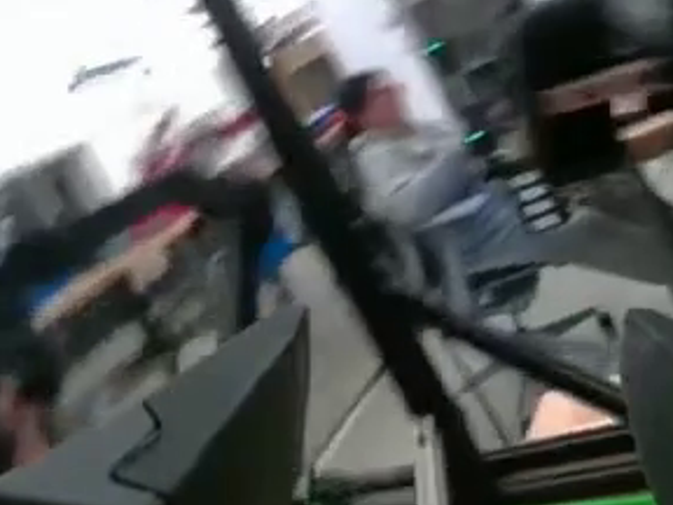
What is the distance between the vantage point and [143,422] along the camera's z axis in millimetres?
72

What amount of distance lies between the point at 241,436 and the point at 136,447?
0.036 ft

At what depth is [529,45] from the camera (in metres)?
0.25

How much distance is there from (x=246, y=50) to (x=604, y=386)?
393mm

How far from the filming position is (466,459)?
67.0 cm

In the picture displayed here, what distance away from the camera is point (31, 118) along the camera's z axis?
3.26 metres

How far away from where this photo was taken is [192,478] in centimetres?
6.4

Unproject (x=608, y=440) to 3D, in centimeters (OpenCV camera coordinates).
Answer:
(24.0, 16.5, 65.6)

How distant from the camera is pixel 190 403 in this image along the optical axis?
76 millimetres

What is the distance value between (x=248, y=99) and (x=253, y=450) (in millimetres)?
554

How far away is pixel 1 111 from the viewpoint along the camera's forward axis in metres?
3.22

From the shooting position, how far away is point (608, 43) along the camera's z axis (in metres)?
0.25

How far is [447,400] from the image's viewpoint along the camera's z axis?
668 millimetres

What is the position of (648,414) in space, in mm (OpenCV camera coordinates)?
(39, 20, 94)

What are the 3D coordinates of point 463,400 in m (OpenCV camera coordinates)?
(0.116, 0.133, 0.682)
